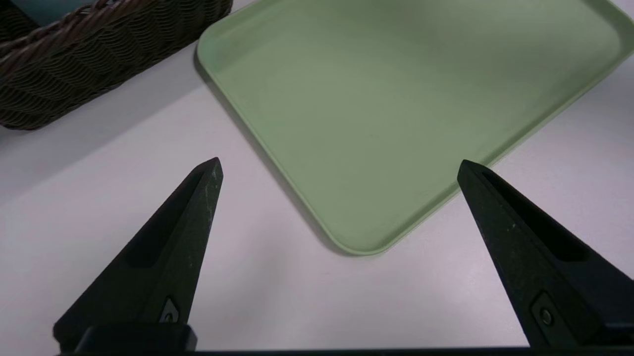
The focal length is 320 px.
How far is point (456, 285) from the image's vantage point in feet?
0.849

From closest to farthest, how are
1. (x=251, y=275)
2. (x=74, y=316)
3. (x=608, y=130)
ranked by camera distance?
1. (x=74, y=316)
2. (x=251, y=275)
3. (x=608, y=130)

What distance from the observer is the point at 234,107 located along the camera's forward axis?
0.961ft

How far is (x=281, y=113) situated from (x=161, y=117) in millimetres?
113

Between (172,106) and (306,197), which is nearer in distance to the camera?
(306,197)

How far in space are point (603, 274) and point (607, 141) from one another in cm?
31.3

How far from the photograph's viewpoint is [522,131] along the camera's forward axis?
297mm

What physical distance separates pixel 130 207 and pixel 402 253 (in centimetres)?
23.6

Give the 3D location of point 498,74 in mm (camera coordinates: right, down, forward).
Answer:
(181, -105, 315)

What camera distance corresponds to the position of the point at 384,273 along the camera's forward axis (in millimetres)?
261

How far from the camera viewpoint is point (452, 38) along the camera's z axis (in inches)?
12.87

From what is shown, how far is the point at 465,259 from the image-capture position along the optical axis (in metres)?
0.264

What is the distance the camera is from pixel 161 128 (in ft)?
0.970

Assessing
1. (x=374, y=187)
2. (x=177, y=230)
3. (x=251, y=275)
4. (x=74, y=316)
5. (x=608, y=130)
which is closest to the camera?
(x=74, y=316)

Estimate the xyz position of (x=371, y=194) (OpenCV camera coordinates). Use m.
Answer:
(0.048, 0.013, 0.278)

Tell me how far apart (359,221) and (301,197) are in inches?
2.09

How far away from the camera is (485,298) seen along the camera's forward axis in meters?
0.256

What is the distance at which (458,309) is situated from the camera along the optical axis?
25.3 cm

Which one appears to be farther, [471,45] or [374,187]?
[471,45]

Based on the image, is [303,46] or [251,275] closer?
[251,275]

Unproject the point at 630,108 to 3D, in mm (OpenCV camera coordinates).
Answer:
(305, -70, 307)

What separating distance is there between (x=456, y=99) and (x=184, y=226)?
293 millimetres

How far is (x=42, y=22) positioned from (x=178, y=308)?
1.032 ft
